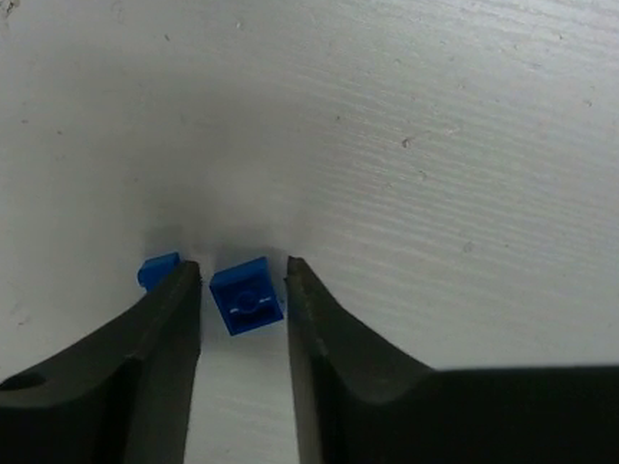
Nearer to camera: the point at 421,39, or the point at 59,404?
The point at 59,404, it seems.
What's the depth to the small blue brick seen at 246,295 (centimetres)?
About 15.6 cm.
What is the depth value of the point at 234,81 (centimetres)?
Approximately 14.3 cm.
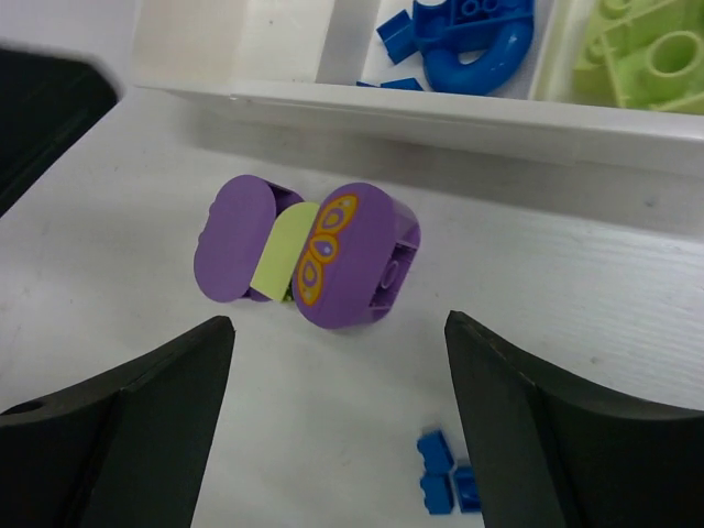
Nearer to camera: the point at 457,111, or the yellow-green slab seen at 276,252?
The point at 457,111, it seems.
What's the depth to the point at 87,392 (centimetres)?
About 8.4 cm.
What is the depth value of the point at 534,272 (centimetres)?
Approximately 17.8 cm.
